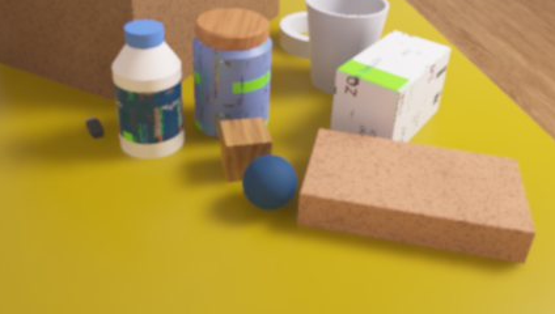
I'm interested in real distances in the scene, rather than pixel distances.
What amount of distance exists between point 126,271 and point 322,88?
299 millimetres

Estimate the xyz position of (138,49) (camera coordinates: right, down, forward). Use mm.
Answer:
(-111, -87, 450)

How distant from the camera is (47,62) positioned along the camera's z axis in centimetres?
58.9

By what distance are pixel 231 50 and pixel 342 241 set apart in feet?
0.593

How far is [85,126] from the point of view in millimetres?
535

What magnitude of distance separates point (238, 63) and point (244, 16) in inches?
2.05

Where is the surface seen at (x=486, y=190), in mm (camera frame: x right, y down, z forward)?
(163, 26, 430)

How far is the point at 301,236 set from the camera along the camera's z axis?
0.429 metres

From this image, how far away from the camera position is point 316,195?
41.9 centimetres

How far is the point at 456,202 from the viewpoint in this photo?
0.418 metres

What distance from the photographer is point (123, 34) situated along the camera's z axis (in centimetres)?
52.0

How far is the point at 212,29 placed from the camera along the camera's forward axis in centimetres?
46.8

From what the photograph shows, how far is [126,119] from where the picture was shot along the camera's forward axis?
18.89 inches
